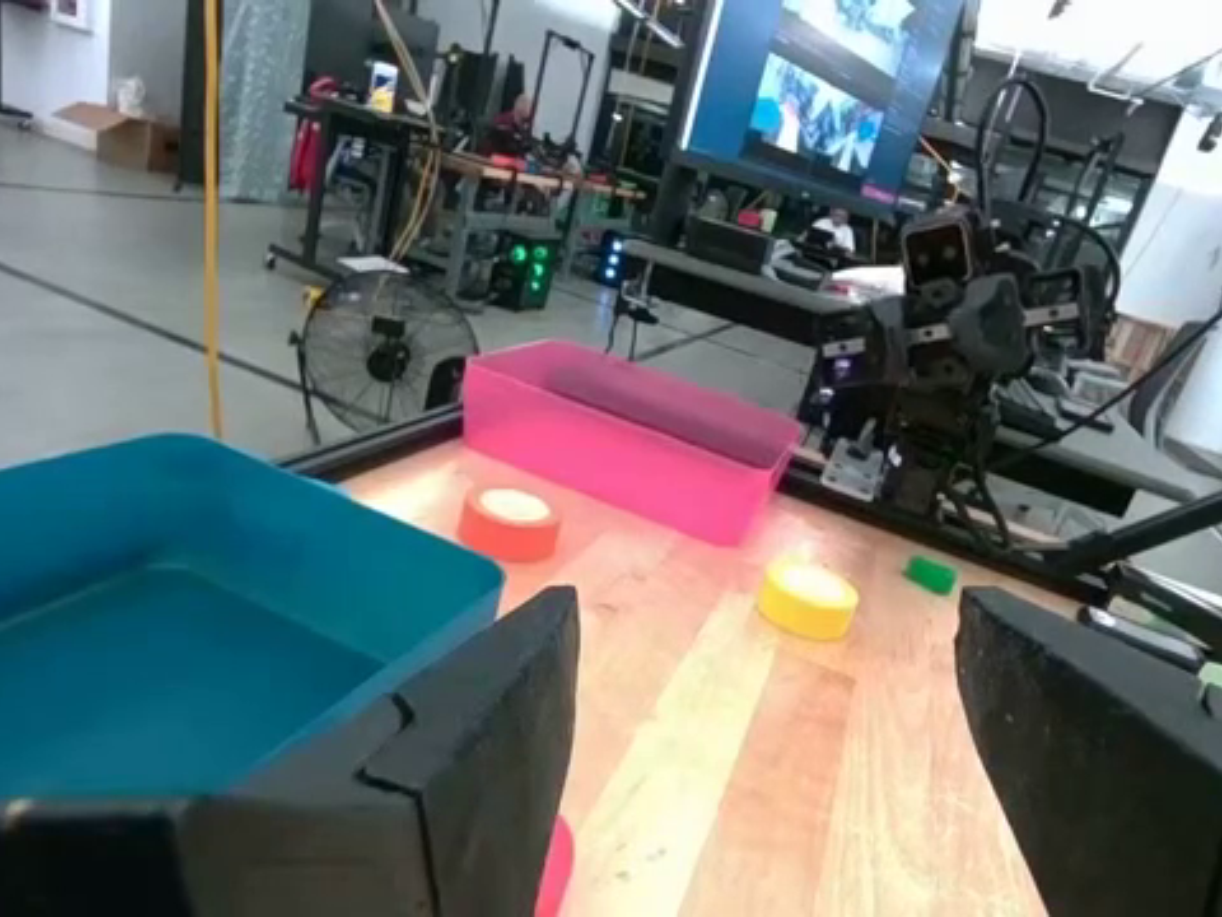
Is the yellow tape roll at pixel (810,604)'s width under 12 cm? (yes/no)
Yes
